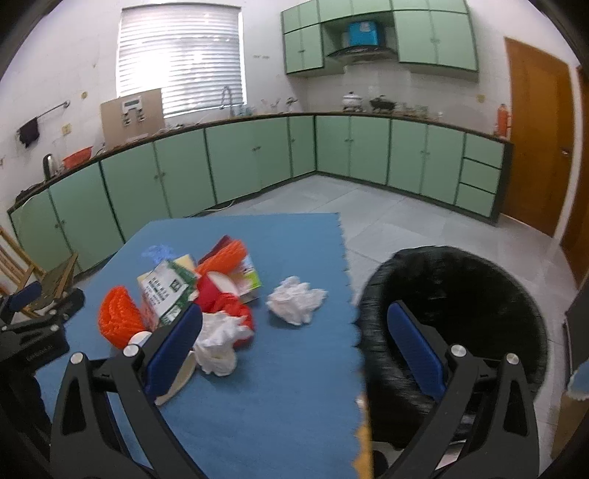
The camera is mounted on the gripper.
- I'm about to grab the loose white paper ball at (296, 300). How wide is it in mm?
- 59mm.
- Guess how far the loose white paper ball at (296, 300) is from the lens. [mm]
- 281mm.
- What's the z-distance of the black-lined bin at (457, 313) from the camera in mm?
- 362mm.
